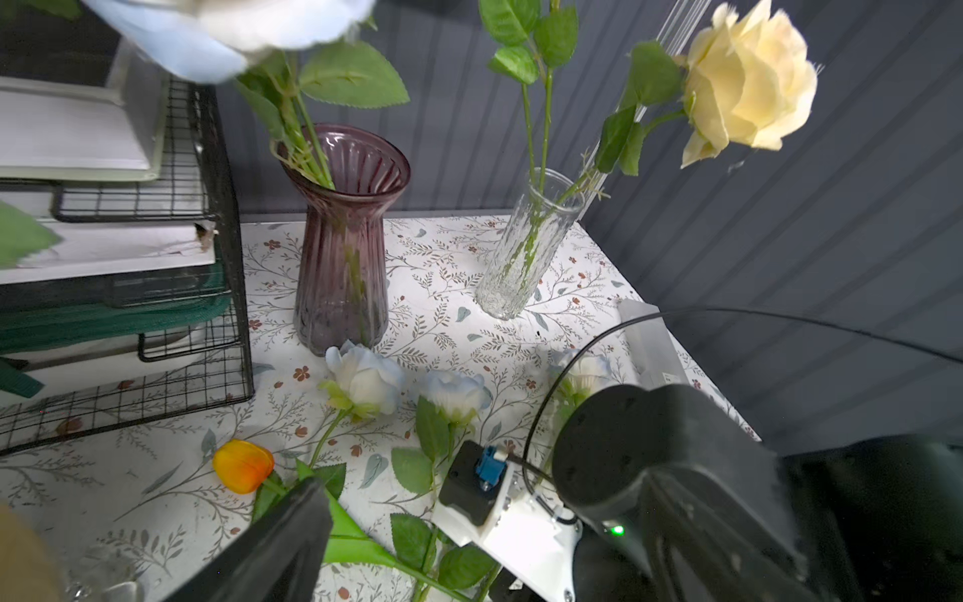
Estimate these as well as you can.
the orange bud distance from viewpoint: 0.275m
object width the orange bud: 0.043m
